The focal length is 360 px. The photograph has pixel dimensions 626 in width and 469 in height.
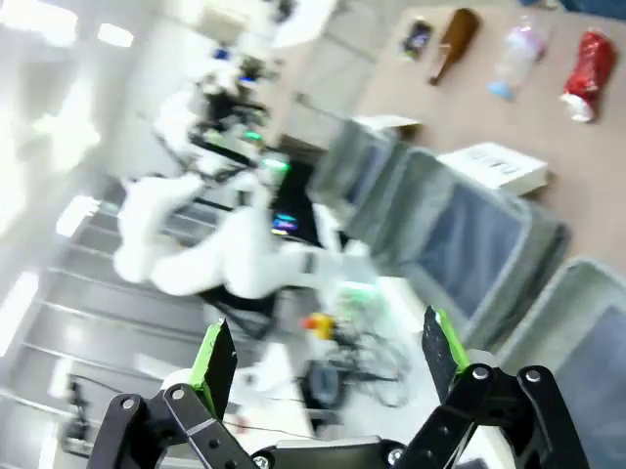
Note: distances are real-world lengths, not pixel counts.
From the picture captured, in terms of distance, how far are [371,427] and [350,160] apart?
2.049ft

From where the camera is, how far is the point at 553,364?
13.00 inches

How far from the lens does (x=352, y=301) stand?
2.887ft

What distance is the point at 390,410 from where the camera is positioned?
0.67m

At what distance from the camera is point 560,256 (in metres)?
0.38

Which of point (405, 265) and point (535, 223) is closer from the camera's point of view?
point (535, 223)

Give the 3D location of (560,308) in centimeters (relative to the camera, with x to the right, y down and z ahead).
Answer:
(27.1, 6.8, 30.9)

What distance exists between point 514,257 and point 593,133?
0.769 feet

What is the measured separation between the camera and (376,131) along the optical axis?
2.507 ft

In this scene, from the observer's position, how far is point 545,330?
1.064 ft

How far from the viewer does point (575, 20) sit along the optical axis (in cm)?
39.1

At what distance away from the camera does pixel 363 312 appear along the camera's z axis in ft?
2.82

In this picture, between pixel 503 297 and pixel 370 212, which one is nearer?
pixel 503 297

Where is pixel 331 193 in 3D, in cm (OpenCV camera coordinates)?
(5.8, -12.4, 85.9)

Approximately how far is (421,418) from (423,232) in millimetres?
340

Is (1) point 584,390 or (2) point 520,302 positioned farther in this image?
(2) point 520,302

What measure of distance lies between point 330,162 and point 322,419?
2.174 ft

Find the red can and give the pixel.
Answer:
(589, 61)
